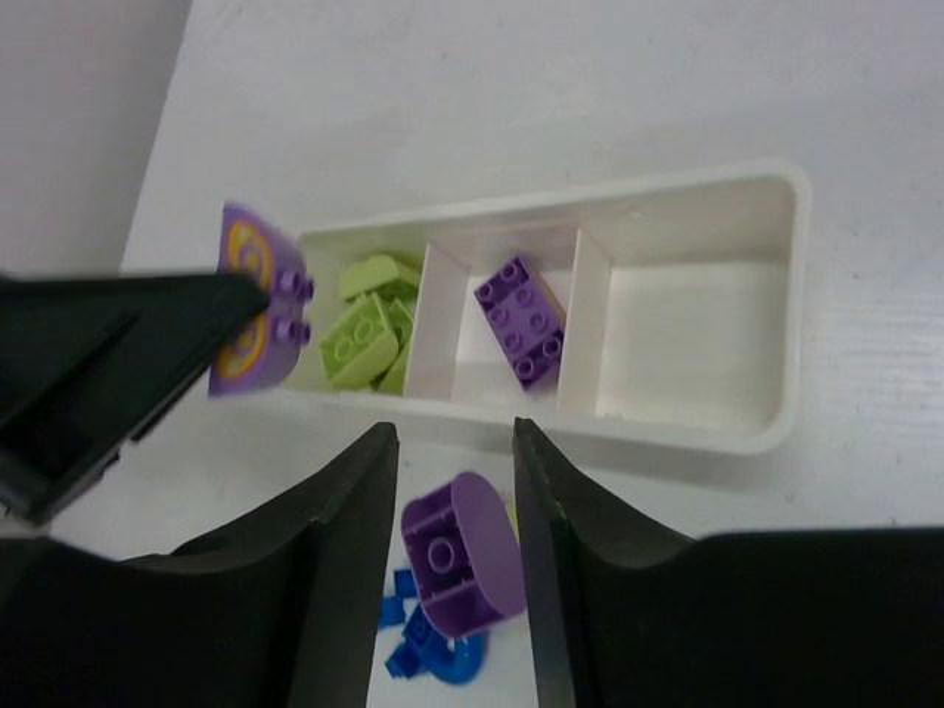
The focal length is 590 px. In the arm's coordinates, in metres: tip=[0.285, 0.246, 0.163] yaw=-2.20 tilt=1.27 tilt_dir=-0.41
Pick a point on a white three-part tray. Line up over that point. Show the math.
White three-part tray: pixel (673, 272)
Spot straight below the gripper: (648, 482)
Offset right in the picture ≈ 0.024 m
Offset up in the picture ≈ 0.091 m
Picture right, in the arm's axes = (cos(yaw), sin(yaw)) = (cos(-2.20), sin(-2.20)) = (-0.589, -0.808)
Picture up, in the arm's axes = (-sin(yaw), cos(yaw)) = (0.808, -0.589)
Move = offset right × picture right + offset up × picture up = 0.024 × (-0.589, -0.808) + 0.091 × (0.808, -0.589) = (0.059, -0.073) m
Target = tip + move = (0.285, 0.246) + (0.059, -0.073) = (0.344, 0.173) m
Distance to move = √(0.059² + (-0.073)²) = 0.094 m
Lined up already (within 0.02 m)? 0.094 ≥ 0.02, so no
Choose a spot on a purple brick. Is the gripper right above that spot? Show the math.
Purple brick: pixel (525, 323)
Spot straight below the gripper: (648, 482)
Offset right in the picture ≈ -0.041 m
Offset up in the picture ≈ 0.074 m
Picture right, in the arm's axes = (cos(yaw), sin(yaw)) = (cos(-2.20), sin(-2.20)) = (-0.589, -0.808)
Picture up, in the arm's axes = (-sin(yaw), cos(yaw)) = (0.808, -0.589)
Move = offset right × picture right + offset up × picture up = -0.041 × (-0.589, -0.808) + 0.074 × (0.808, -0.589) = (0.084, -0.010) m
Target = tip + move = (0.285, 0.246) + (0.084, -0.010) = (0.369, 0.236) m
Distance to move = √(0.084² + (-0.010)²) = 0.085 m
Lined up (within 0.02 m)? 0.085 ≥ 0.02, so no
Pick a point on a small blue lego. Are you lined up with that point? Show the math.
Small blue lego: pixel (394, 604)
Spot straight below the gripper: (648, 482)
Offset right in the picture ≈ -0.145 m
Offset up in the picture ≈ -0.054 m
Picture right, in the arm's axes = (cos(yaw), sin(yaw)) = (cos(-2.20), sin(-2.20)) = (-0.589, -0.808)
Picture up, in the arm's axes = (-sin(yaw), cos(yaw)) = (0.808, -0.589)
Move = offset right × picture right + offset up × picture up = -0.145 × (-0.589, -0.808) + (-0.054) × (0.808, -0.589) = (0.042, 0.149) m
Target = tip + move = (0.285, 0.246) + (0.042, 0.149) = (0.327, 0.395) m
Distance to move = √(0.042² + 0.149²) = 0.155 m
Lined up (within 0.02 m)? 0.155 ≥ 0.02, so no
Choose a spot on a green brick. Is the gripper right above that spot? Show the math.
Green brick: pixel (359, 350)
Spot straight below the gripper: (648, 482)
Offset right in the picture ≈ -0.133 m
Offset up in the picture ≈ 0.076 m
Picture right, in the arm's axes = (cos(yaw), sin(yaw)) = (cos(-2.20), sin(-2.20)) = (-0.589, -0.808)
Picture up, in the arm's axes = (-sin(yaw), cos(yaw)) = (0.808, -0.589)
Move = offset right × picture right + offset up × picture up = -0.133 × (-0.589, -0.808) + 0.076 × (0.808, -0.589) = (0.140, 0.063) m
Target = tip + move = (0.285, 0.246) + (0.140, 0.063) = (0.425, 0.309) m
Distance to move = √(0.140² + 0.063²) = 0.154 m
Lined up (within 0.02 m)? 0.154 ≥ 0.02, so no
